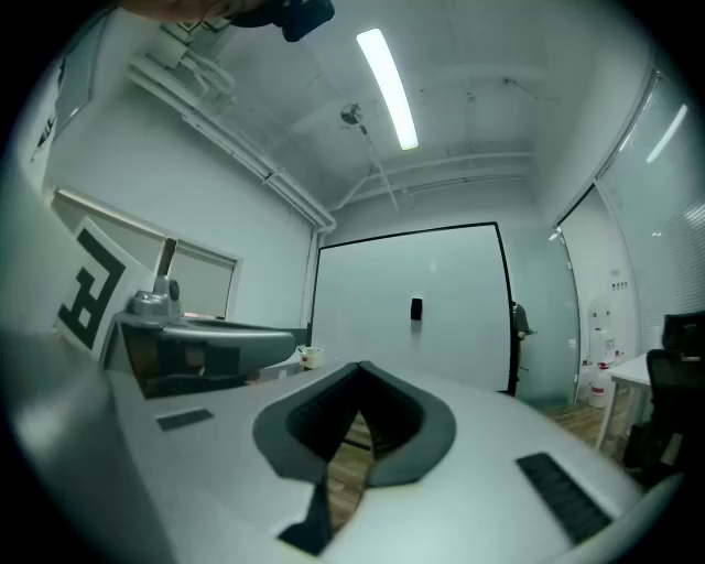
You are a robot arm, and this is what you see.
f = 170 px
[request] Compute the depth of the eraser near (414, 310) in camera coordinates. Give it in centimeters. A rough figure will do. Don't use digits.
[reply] Eighty-two centimetres
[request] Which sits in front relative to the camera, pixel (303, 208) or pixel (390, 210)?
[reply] Pixel (303, 208)
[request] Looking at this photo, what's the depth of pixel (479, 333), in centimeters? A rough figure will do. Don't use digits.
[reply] Sixty-six centimetres
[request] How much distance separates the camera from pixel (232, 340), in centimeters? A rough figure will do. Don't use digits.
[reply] Nine centimetres
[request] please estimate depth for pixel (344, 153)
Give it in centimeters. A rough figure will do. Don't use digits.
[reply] Two hundred eighteen centimetres
